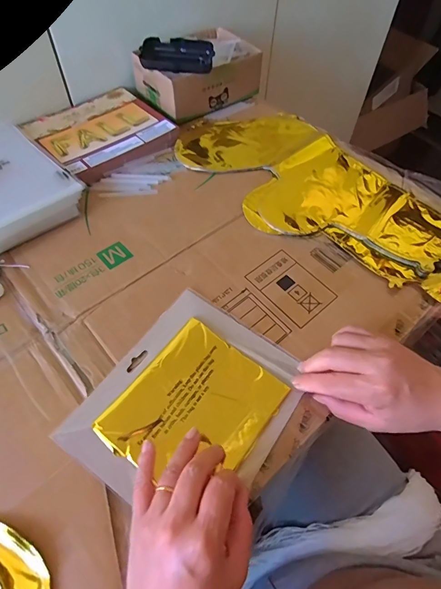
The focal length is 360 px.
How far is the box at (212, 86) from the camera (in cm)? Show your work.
Edges: (137, 91), (261, 52)
Real size ≈ 22.3 cm
Apparent size = sqrt((261 - 137)^2 + (91 - 52)^2) = 130 px
Distance from the camera = focal length * real size / apparent size = 360 * 22.3 / 130 = 61.8 cm
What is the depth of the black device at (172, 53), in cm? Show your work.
Edges: (139, 52), (214, 56)
Real size ≈ 11.5 cm
Apparent size = sqrt((214 - 139)^2 + (56 - 52)^2) = 75 px
Distance from the camera = focal length * real size / apparent size = 360 * 11.5 / 75 = 55.2 cm
